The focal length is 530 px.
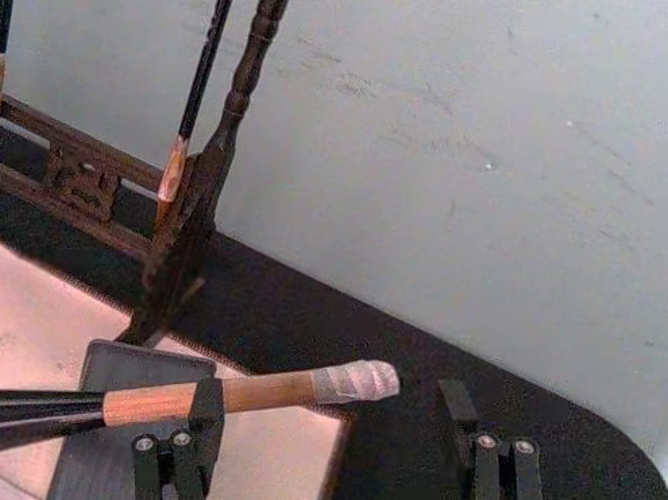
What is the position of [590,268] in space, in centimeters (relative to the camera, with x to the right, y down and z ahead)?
(20.2, 1.5, 43.1)

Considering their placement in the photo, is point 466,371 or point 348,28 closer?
point 348,28

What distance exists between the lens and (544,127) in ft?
1.30

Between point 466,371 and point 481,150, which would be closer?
point 481,150

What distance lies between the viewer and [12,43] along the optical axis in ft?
1.53

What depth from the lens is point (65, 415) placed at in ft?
0.64

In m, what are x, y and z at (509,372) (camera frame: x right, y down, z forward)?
(0.150, 0.105, 0.469)

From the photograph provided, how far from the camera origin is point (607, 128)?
0.39m

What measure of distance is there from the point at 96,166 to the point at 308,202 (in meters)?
0.20

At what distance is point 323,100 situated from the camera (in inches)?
16.72

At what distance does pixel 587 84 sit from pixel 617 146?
0.166ft

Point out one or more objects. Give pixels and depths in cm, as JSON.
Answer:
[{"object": "handle", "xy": [243, 395], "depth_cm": 20.3}]

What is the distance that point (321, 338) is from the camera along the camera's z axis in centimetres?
41.1

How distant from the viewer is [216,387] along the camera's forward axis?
15.6cm

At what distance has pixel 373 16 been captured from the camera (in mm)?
392

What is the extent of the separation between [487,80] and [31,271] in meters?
0.35

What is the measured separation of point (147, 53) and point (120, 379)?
0.31m

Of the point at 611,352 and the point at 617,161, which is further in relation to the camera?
the point at 611,352
